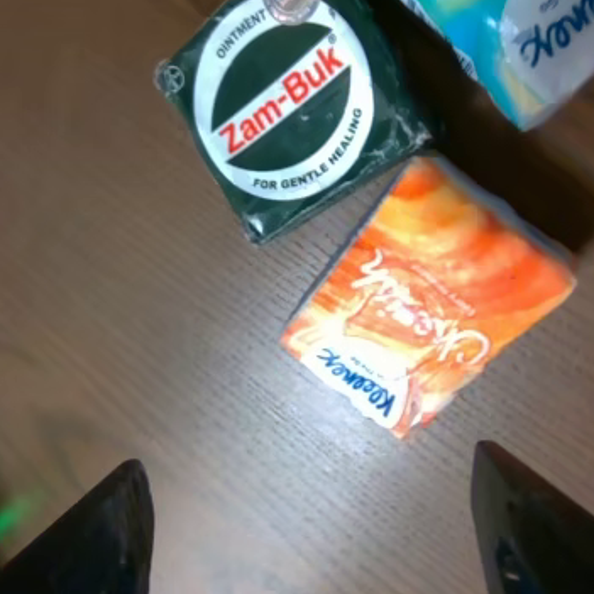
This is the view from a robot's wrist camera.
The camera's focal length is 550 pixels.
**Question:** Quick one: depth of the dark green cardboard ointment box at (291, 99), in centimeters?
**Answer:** I'd estimate 15.1 centimeters.

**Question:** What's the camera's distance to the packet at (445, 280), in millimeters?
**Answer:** The depth is 145 millimeters.

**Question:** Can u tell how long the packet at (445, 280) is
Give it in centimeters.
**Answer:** 7.3 centimeters or so.

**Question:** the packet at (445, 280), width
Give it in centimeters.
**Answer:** Just about 5.0 centimeters.

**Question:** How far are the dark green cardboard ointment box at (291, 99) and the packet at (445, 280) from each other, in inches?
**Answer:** Roughly 2.6 inches.

